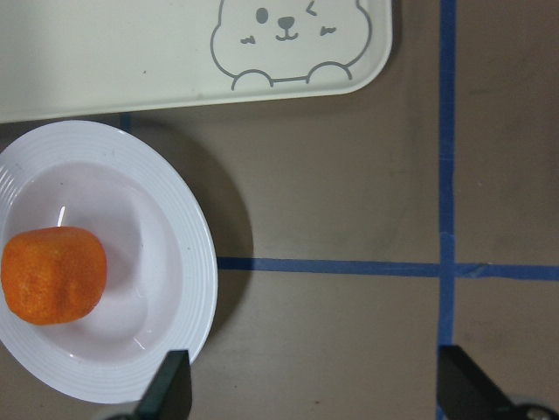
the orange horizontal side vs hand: Left.
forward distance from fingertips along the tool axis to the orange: 12.1cm.
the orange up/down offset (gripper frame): Up 0.5cm.
